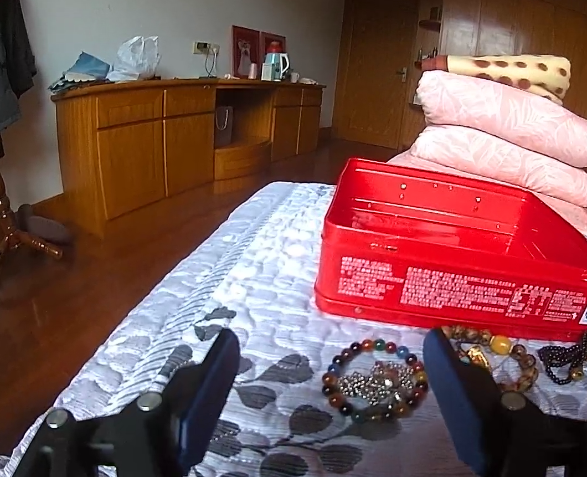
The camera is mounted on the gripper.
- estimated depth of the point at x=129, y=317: 22.2 centimeters
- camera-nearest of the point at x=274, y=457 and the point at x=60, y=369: the point at x=274, y=457
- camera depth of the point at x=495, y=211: 38.8 centimeters
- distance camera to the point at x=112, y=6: 138.1 centimeters
